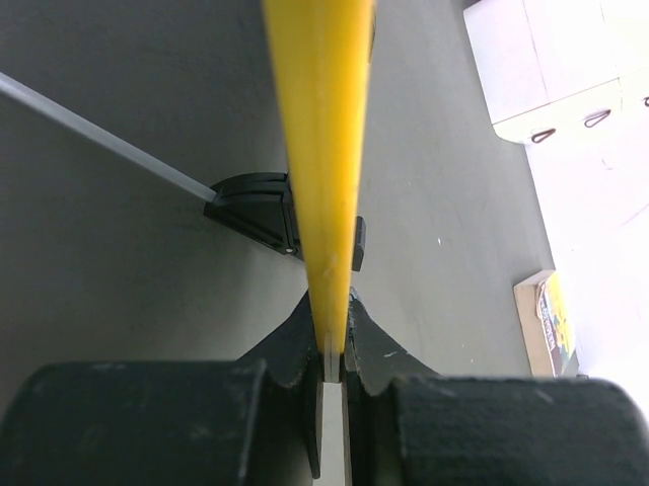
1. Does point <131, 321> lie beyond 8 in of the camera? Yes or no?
No
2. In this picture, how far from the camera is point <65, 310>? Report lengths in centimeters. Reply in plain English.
The distance between the lens and point <65, 310> is 11.4 cm.
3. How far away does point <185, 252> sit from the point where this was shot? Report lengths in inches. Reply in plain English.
The camera sees point <185, 252> at a depth of 5.8 in.
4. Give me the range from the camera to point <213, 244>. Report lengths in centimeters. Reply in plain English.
From the lens, point <213, 244> is about 15.9 cm away.
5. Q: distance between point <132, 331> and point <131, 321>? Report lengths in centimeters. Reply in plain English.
The segment joining point <132, 331> and point <131, 321> has a length of 0.3 cm.
